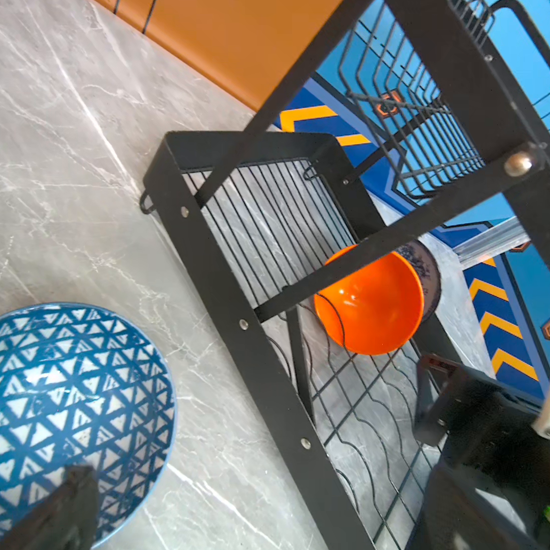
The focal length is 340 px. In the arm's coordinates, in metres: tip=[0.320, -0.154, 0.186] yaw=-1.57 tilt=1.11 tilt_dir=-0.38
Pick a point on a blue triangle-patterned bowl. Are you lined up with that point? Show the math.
Blue triangle-patterned bowl: pixel (40, 425)
Going straight down, the gripper lands at: (115, 494)
Gap right in the image: about -0.041 m
Gap up in the image: about 0.035 m
Image right, in the arm's axes = (cos(yaw), sin(yaw)) = (cos(-1.57), sin(-1.57)) = (0.001, -1.000)
Image up, in the arm's axes = (-sin(yaw), cos(yaw)) = (1.000, 0.001)
Move = gap right * image right + gap up * image up = -0.041 * (0.001, -1.000) + 0.035 * (1.000, 0.001) = (0.035, 0.041) m
New position = tip + move = (0.320, -0.154) + (0.035, 0.041) = (0.355, -0.113) m
Distance to move = sqrt(0.035^2 + 0.041^2) = 0.054 m
Lined up (within 0.02 m)? 0.054 >= 0.02, so no
